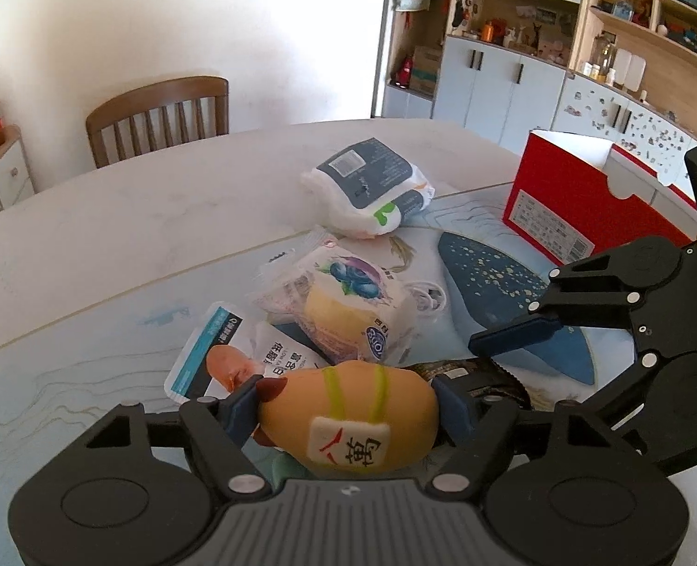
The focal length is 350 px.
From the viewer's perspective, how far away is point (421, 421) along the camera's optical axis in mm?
122

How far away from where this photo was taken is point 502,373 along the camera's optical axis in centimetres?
18.3

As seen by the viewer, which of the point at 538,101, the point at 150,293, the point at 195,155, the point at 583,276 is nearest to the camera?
the point at 583,276

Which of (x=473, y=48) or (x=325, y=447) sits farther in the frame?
(x=473, y=48)

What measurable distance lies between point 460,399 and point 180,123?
3.688 ft

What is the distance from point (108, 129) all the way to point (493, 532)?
1.10 meters

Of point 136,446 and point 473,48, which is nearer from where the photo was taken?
point 136,446

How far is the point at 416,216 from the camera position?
1.132 ft

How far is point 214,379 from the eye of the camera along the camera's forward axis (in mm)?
168

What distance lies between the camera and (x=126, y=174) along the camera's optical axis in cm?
38.3

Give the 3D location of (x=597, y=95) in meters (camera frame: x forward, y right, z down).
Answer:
(1.361, 1.383, -1.071)

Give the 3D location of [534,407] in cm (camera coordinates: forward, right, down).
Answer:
(19.0, 12.0, 7.8)

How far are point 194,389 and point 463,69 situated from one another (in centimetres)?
266.0

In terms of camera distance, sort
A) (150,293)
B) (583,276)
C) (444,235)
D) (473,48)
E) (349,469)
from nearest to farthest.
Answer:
(349,469) < (583,276) < (150,293) < (444,235) < (473,48)

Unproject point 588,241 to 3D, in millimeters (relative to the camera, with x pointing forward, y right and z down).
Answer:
(270, 226, -41)

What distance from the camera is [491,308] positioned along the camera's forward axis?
9.99 inches

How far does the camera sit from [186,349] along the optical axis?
6.95 inches

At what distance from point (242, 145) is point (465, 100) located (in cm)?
229.9

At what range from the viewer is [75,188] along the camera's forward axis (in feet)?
1.17

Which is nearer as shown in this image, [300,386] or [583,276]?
[300,386]

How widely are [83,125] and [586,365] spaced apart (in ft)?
4.11

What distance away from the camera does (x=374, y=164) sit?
1.010 ft

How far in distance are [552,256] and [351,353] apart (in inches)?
9.91
